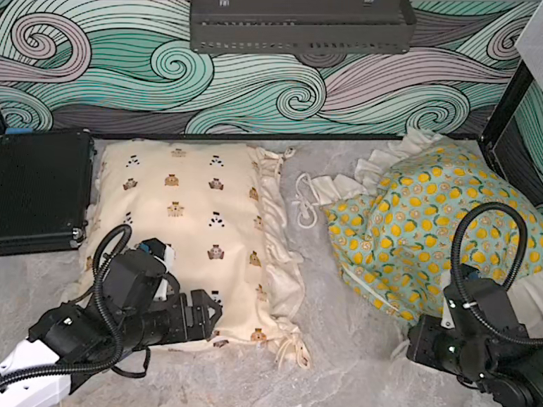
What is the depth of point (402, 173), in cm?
103.6
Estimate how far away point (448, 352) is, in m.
0.650
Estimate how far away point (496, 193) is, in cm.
99.2
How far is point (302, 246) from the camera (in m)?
1.041
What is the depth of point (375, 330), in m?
0.924
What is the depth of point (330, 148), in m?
1.223
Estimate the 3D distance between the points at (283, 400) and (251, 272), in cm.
21.6
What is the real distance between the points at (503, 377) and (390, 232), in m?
0.476
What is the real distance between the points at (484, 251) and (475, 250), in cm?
1.7
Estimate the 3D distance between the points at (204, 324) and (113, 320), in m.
0.148
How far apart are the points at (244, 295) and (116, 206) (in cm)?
29.5
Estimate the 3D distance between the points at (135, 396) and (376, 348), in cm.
42.4
